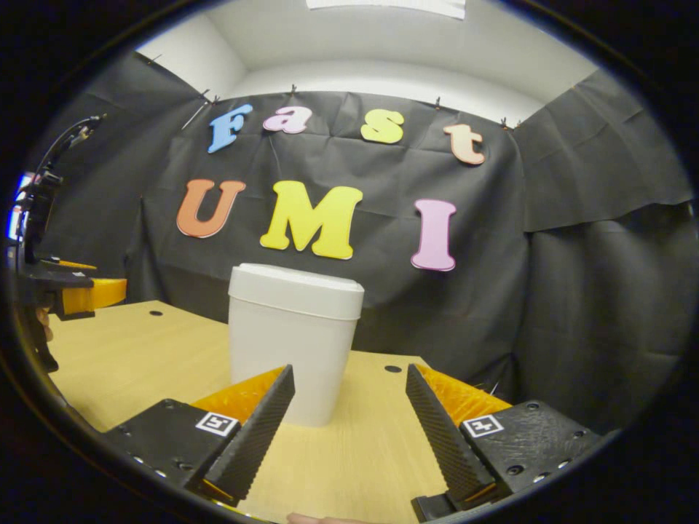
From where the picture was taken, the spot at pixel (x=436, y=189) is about 83.2 cm away.
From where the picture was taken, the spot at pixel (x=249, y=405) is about 8.7 cm away.
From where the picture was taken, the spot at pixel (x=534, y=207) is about 68.9 cm away.
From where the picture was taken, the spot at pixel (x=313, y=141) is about 87.7 cm away.
